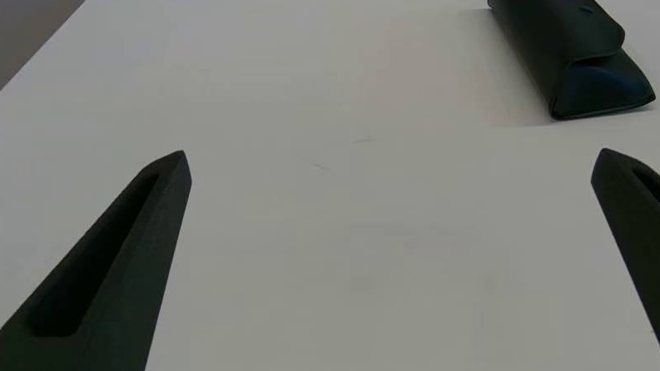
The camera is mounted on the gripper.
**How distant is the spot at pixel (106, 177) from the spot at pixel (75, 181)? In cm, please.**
1.9 centimetres

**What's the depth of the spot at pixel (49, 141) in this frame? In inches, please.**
14.5 inches

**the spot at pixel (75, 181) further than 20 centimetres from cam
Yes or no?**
yes

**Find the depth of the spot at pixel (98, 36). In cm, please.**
49.5 centimetres

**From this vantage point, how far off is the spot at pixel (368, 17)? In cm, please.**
47.5 centimetres

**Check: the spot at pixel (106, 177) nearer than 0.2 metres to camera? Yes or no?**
no

